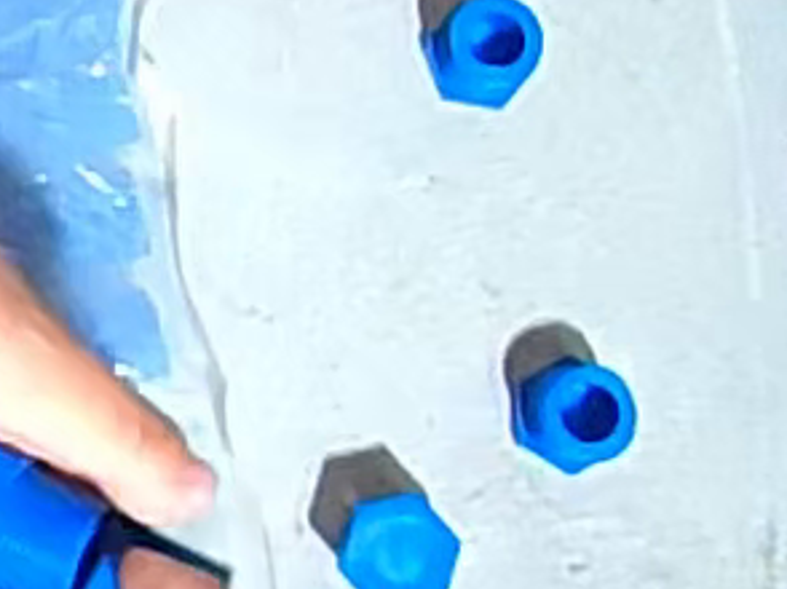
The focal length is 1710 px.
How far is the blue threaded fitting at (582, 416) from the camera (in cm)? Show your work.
Endpoints: (511, 416), (636, 416)
Physical size ~ 3.3 cm
Size in the image = 636 - 511 = 125 px
Distance = focal length * physical size / size in the image = 1710 * 3.3 / 125 = 45.1 cm
